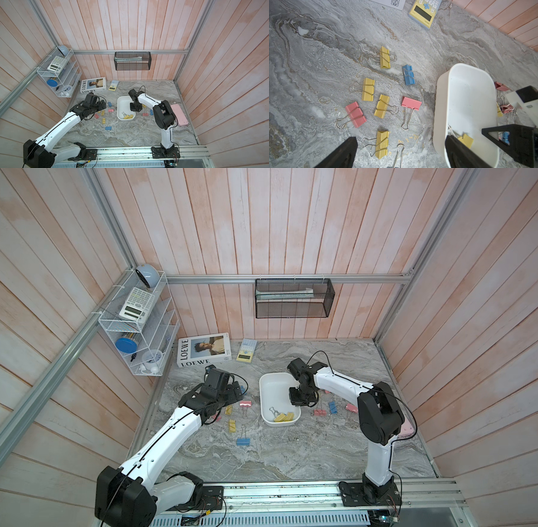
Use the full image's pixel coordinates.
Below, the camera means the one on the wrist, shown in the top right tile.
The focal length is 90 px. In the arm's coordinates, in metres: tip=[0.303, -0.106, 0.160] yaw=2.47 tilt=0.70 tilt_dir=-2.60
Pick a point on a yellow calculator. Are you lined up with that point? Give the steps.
Yellow calculator: pixel (423, 12)
Spot straight below the gripper: (384, 118)
Error right in the image ~ 0.112 m
Error up in the image ~ 0.297 m
Image right, in the arm's axes = (cos(yaw), sin(yaw)) = (cos(2.47), sin(2.47)) = (-0.783, 0.622)
Image up, in the arm's axes = (-sin(yaw), cos(yaw)) = (-0.622, -0.783)
Move = error right * image right + error up * image up = 0.112 * (-0.783, 0.622) + 0.297 * (-0.622, -0.783) = (-0.272, -0.163) m
Goal = tip + move = (0.303, -0.106) + (-0.272, -0.163) = (0.031, -0.269) m
Distance to move = sqrt((-0.272)**2 + (-0.163)**2) = 0.317 m
Lined up (within 0.02 m)? 0.317 >= 0.02, so no
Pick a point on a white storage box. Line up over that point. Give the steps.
White storage box: pixel (440, 104)
Spot straight below the gripper: (384, 118)
Error right in the image ~ 0.137 m
Error up in the image ~ 0.031 m
Image right, in the arm's axes = (cos(yaw), sin(yaw)) = (cos(2.47), sin(2.47)) = (-0.783, 0.622)
Image up, in the arm's axes = (-sin(yaw), cos(yaw)) = (-0.622, -0.783)
Move = error right * image right + error up * image up = 0.137 * (-0.783, 0.622) + 0.031 * (-0.622, -0.783) = (-0.127, 0.061) m
Goal = tip + move = (0.303, -0.106) + (-0.127, 0.061) = (0.176, -0.045) m
Distance to move = sqrt((-0.127)**2 + 0.061**2) = 0.141 m
Lined up before moving (within 0.02 m)? 0.141 >= 0.02, so no
